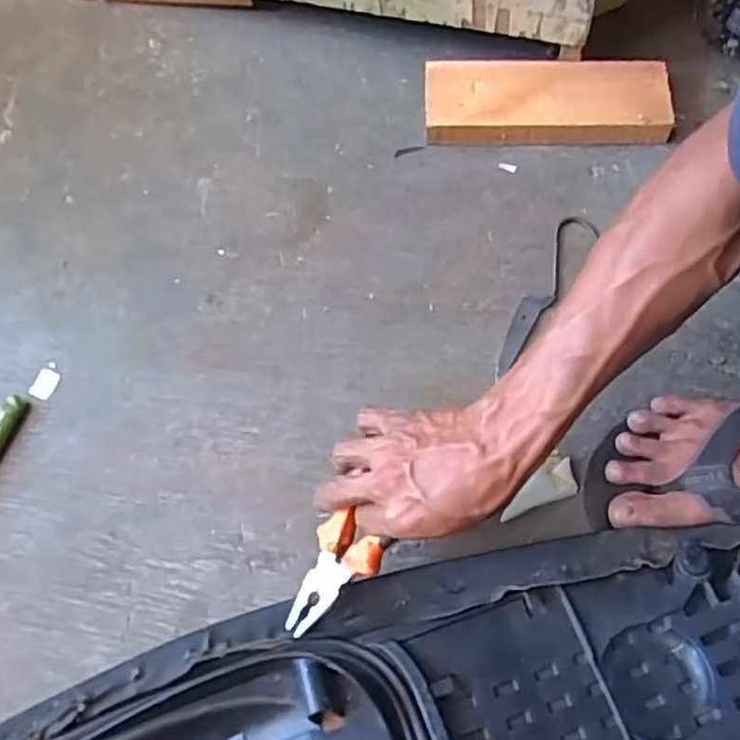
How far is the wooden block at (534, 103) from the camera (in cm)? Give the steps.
Endpoints: (424, 101), (672, 101)
True size ≈ 24.6 cm
Apparent size = 672 - 424 = 248 px
Focal length ≈ 730 px
Depth = focal length × true size / apparent size = 730 × 24.6 / 248 = 72.4 cm
